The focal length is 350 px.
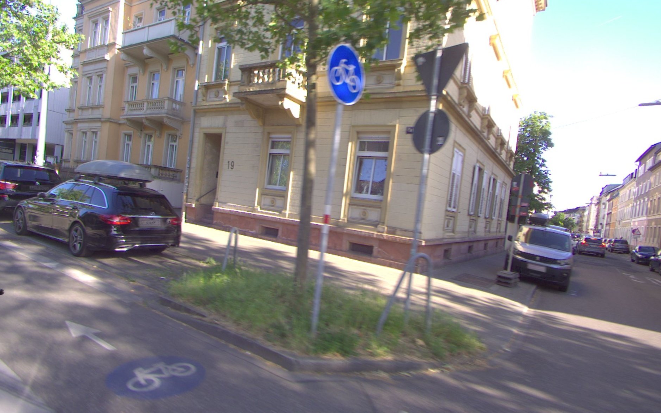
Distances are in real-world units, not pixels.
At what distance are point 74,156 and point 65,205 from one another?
80.7 ft

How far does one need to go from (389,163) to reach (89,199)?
23.1 feet

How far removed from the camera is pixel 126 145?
24.9 meters

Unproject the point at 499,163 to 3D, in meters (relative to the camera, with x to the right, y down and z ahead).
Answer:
(8.50, -2.08, 17.46)

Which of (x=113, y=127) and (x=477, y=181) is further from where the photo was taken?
(x=113, y=127)

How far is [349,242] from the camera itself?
10.3 metres

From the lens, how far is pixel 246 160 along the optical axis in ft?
41.6

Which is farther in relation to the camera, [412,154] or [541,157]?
[541,157]

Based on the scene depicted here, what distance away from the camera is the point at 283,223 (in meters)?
11.5

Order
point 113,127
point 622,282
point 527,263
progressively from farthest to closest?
point 113,127 > point 622,282 > point 527,263

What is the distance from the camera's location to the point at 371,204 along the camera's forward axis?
1000 cm

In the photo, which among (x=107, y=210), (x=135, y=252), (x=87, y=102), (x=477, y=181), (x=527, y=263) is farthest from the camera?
(x=87, y=102)

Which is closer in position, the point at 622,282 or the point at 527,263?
the point at 527,263

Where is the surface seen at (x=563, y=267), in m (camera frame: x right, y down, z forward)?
(6.63, 1.66, 9.81)

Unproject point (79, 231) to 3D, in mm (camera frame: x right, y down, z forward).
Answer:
(-4817, 471, 6713)

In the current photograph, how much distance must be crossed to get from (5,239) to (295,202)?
705 cm

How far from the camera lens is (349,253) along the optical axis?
1016cm

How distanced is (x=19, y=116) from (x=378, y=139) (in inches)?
1915

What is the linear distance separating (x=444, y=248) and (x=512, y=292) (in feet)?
8.86

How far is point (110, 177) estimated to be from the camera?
23.6 ft

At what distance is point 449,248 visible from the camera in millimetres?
11529

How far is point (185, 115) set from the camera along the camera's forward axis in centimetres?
2101

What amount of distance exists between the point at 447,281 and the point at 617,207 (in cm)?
8655
